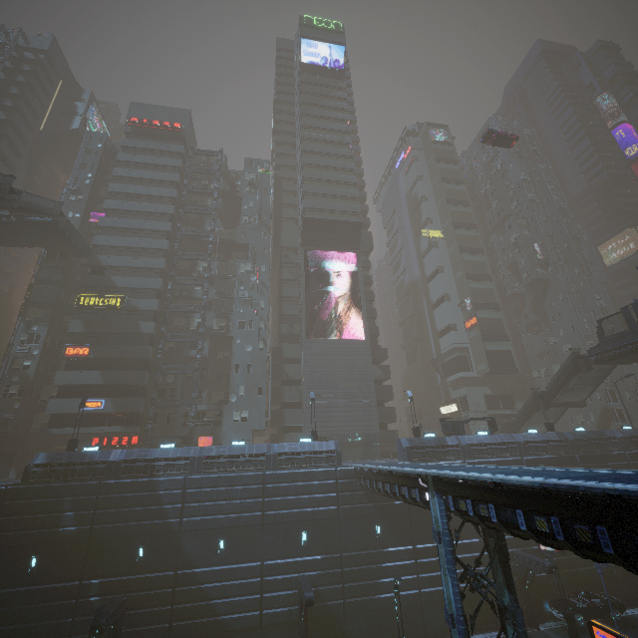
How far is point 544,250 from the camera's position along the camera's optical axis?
205 feet

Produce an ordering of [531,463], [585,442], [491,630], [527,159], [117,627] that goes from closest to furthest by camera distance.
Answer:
[117,627]
[491,630]
[531,463]
[585,442]
[527,159]

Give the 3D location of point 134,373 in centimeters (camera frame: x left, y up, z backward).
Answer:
(2081, -612, -3591)

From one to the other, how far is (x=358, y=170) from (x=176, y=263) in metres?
38.4

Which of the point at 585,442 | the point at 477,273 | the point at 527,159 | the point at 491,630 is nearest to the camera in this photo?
the point at 491,630

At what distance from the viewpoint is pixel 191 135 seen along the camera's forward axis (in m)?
55.1

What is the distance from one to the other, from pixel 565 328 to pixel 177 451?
6508cm

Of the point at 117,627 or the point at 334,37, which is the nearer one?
the point at 117,627

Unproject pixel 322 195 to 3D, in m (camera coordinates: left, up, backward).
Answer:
(-0.54, 19.10, -49.50)

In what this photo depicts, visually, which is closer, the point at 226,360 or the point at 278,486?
the point at 278,486

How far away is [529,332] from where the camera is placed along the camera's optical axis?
2621 inches

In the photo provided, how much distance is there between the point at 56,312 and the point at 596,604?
2358 inches

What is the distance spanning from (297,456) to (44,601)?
60.9ft

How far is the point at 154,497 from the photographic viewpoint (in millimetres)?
23812

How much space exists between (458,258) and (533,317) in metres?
20.5

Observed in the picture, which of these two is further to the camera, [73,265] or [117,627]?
[73,265]

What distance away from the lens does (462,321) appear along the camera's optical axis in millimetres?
58594

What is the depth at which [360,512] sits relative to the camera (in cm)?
2584

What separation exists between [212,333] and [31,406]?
20.5 meters

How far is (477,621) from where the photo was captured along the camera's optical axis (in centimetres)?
2455

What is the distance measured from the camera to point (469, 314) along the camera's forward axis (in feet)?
189

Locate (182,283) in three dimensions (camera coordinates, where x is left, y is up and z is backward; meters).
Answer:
(18.05, 4.69, -42.31)

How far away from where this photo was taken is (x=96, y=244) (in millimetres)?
41125
